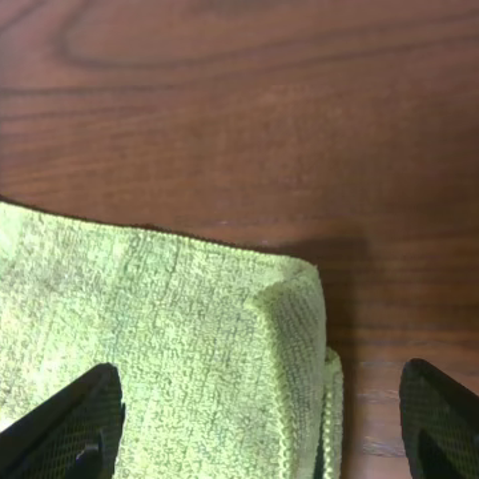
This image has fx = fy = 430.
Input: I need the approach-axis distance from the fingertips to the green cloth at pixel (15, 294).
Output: 11.5 centimeters
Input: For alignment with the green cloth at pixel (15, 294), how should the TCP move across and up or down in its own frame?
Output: 12.2 centimeters left, 4.6 centimeters down
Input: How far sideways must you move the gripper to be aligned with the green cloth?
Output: 12.2 centimeters left
